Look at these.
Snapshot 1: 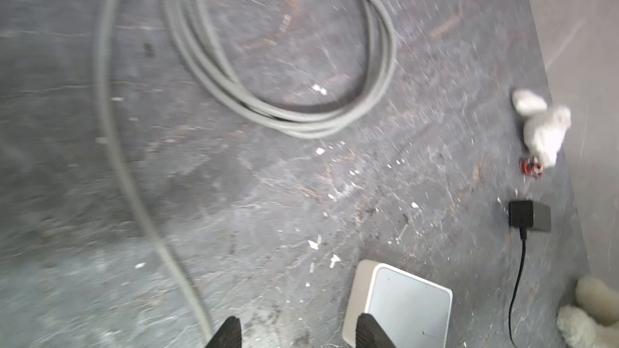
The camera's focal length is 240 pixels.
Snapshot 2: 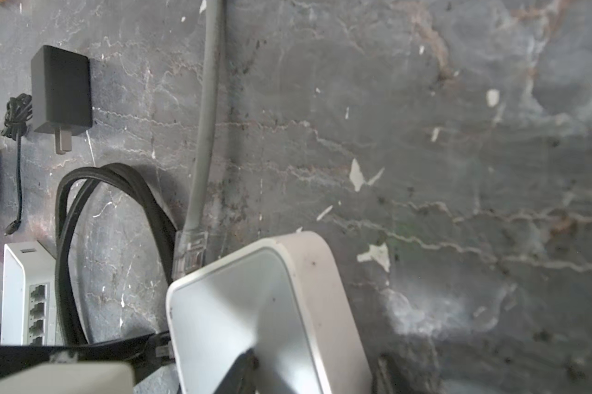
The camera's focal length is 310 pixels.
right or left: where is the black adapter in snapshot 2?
left
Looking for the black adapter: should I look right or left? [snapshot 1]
right
